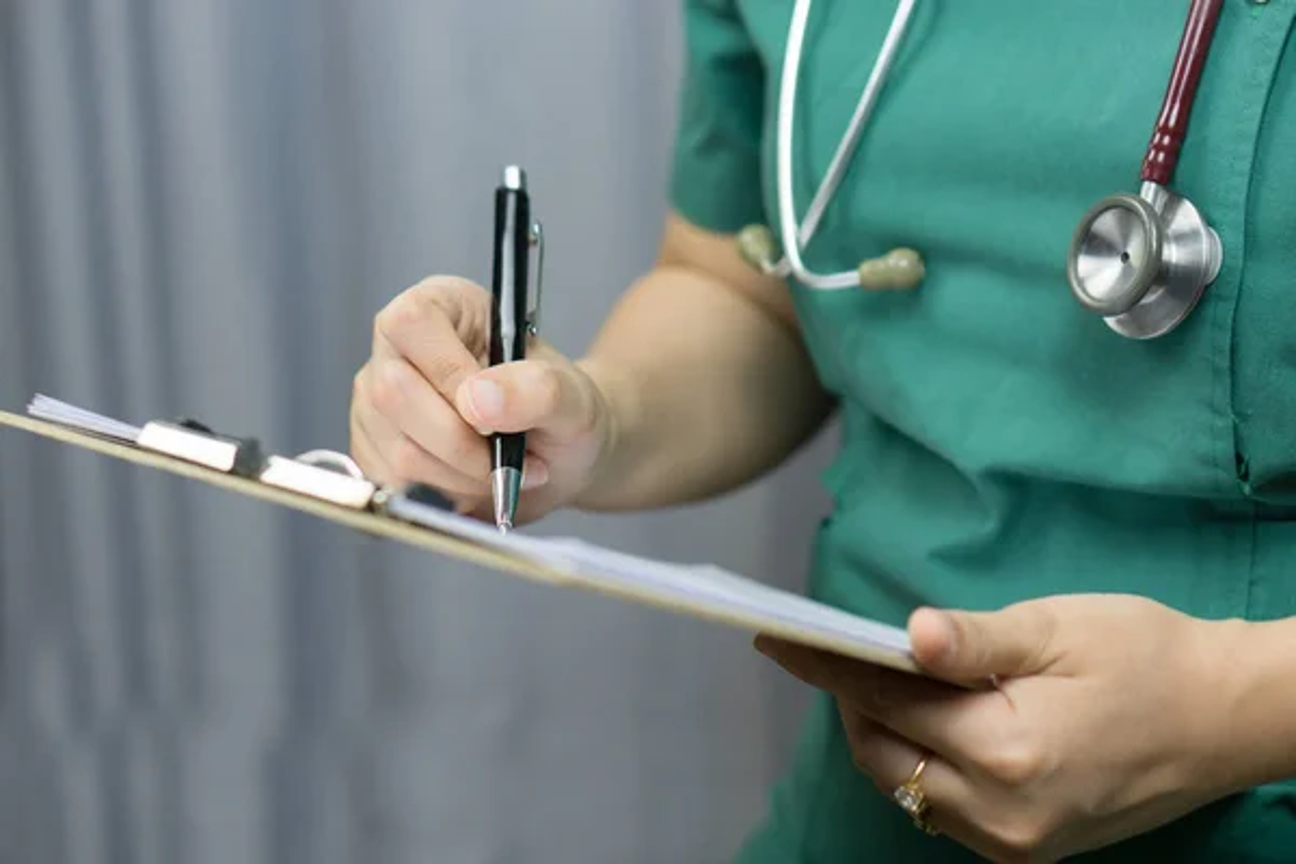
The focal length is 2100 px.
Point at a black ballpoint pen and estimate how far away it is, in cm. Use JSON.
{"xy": [513, 327], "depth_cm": 77.5}
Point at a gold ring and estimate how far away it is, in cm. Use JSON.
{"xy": [914, 798], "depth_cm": 67.3}
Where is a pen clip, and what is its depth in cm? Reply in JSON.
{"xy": [538, 277], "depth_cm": 80.8}
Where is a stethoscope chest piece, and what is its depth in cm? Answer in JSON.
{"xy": [1143, 260], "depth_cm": 68.2}
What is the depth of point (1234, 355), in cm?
70.4
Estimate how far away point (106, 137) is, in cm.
96.5
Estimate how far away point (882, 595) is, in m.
0.854
